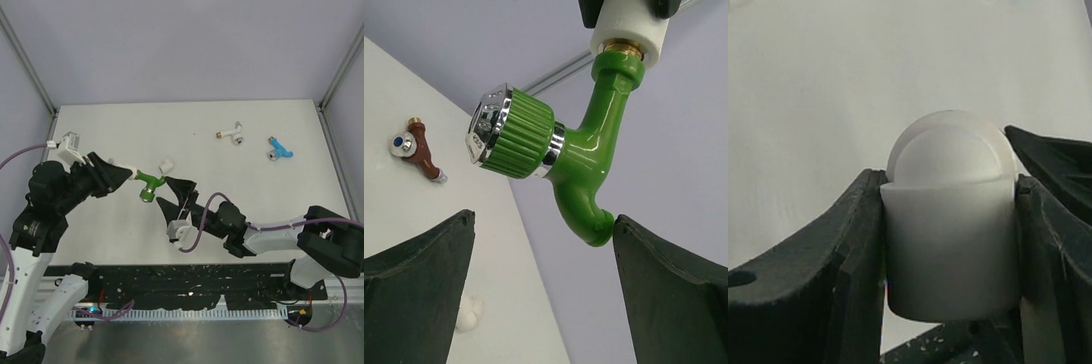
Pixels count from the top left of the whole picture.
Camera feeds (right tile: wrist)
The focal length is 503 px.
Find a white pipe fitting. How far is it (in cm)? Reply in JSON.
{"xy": [949, 218], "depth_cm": 12.3}
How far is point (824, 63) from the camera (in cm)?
48.9
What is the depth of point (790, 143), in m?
0.446
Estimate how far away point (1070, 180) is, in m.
0.263
